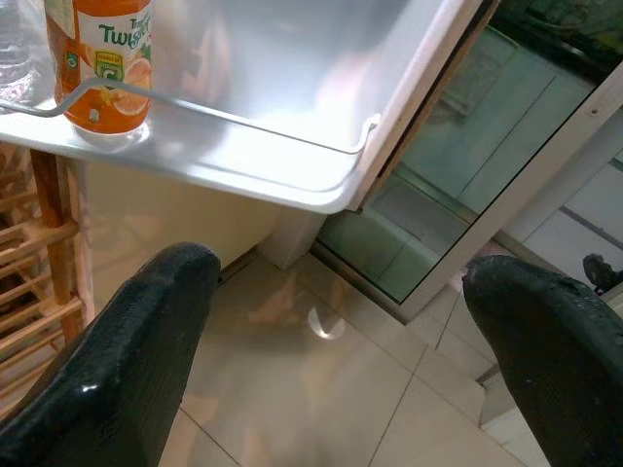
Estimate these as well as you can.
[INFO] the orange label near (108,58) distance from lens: 0.221 m
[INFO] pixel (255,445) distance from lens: 0.826 m
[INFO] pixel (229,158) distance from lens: 0.295 m
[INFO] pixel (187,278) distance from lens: 0.081 m
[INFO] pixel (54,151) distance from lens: 0.263 m
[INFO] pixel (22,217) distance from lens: 0.492 m
